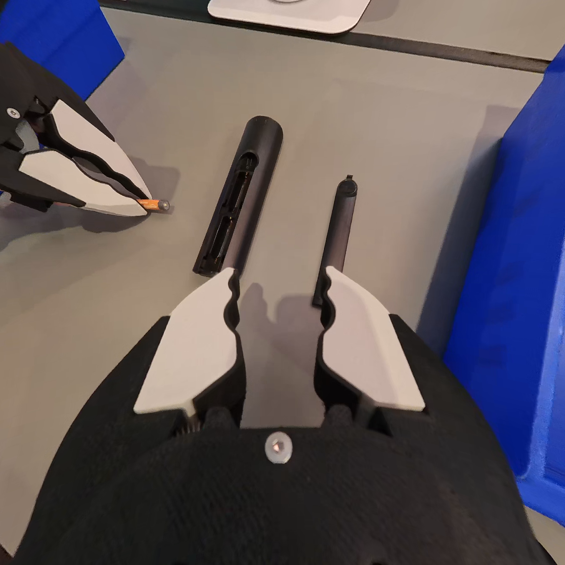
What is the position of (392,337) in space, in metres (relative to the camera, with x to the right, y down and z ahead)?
(0.038, 0.019, 0.082)

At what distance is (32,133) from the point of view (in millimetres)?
176

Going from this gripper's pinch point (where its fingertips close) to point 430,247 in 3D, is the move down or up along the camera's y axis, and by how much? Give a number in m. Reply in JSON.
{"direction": "up", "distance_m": 0.023}

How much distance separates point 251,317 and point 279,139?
184mm

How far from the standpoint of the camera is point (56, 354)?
217mm

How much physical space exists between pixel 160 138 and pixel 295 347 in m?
0.290

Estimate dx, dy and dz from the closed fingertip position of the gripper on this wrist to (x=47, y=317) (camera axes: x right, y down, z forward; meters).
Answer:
(-0.227, 0.041, 0.085)

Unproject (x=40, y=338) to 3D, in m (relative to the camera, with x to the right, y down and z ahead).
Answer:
(-0.229, 0.053, 0.224)

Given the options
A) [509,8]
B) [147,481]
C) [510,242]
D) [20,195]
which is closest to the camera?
[147,481]

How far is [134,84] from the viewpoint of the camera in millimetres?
321

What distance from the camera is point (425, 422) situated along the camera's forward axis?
0.058 meters

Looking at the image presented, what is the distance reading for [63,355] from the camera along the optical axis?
21.6 cm

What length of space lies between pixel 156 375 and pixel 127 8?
1.970ft

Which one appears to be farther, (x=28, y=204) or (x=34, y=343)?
(x=34, y=343)

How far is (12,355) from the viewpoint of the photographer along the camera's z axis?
22.2 cm

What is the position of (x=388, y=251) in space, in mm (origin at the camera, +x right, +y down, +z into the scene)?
(93, -27, 207)

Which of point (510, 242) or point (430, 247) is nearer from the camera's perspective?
point (510, 242)

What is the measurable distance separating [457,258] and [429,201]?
0.059 m

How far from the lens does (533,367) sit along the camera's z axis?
0.087 metres

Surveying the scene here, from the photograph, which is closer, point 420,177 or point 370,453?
point 370,453

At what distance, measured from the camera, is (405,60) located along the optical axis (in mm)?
272

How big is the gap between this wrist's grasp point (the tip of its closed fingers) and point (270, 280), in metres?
0.069

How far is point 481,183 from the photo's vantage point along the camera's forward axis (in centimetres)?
21.5

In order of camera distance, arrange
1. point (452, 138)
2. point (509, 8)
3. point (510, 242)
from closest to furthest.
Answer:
point (510, 242) → point (452, 138) → point (509, 8)

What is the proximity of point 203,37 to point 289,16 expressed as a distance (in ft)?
0.400

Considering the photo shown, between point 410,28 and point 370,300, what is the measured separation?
0.383 m

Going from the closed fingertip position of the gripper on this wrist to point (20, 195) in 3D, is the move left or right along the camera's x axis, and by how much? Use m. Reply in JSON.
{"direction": "left", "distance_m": 0.182}
